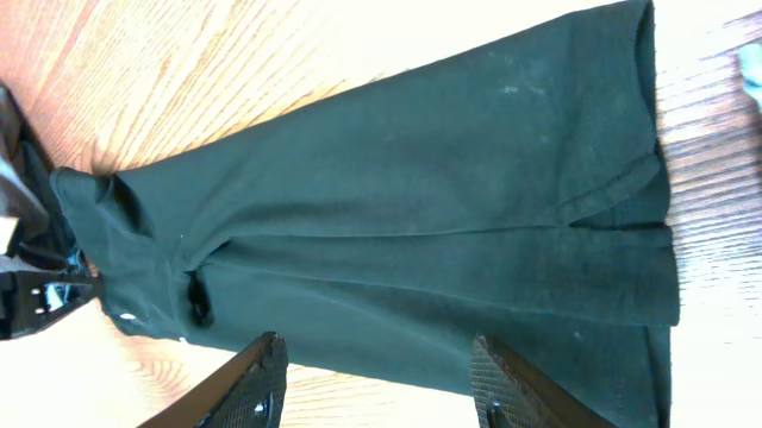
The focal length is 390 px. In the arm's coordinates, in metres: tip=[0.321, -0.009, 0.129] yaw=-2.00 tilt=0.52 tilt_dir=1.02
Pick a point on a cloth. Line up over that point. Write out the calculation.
Cloth: at (432, 213)
Spot straight below the gripper: (507, 197)
Offset right in the picture ≈ -0.042 m
Offset up in the picture ≈ -0.017 m
Picture right, in the arm's axes = (cos(yaw), sin(yaw)) = (cos(-2.00), sin(-2.00)) = (-0.416, -0.909)
Picture up, in the arm's axes = (-sin(yaw), cos(yaw)) = (0.909, -0.416)
Move = offset right × picture right + offset up × picture up = -0.042 × (-0.416, -0.909) + (-0.017) × (0.909, -0.416) = (0.002, 0.045) m
Goal = tip + move = (0.321, -0.009) + (0.002, 0.045) = (0.323, 0.036) m
Distance to move = √(0.002² + 0.045²) = 0.045 m
Lined up to begin with (within 0.02 m)? 0.045 ≥ 0.02, so no
